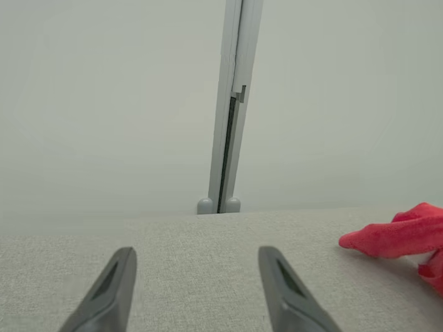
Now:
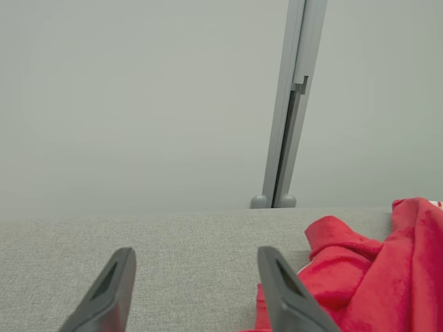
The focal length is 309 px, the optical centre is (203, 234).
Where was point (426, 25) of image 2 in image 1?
[351, 40]
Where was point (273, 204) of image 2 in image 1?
[219, 207]
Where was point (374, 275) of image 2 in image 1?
hidden
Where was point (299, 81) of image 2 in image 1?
[238, 90]
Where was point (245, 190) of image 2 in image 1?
[189, 195]
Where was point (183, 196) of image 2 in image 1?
[129, 201]
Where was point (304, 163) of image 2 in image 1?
[246, 168]
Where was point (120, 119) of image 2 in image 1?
[60, 125]
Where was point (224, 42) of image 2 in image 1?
[163, 51]
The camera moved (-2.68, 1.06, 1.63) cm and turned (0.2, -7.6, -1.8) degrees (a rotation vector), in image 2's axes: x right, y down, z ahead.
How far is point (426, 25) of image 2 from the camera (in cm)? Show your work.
Same point in image 1: (351, 40)
Lens distortion: too large to triangulate
Estimated depth ≈ 58.7 cm
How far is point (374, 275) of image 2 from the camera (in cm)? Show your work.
Same point in image 1: hidden, so can't triangulate
Estimated depth ≈ 21.3 cm
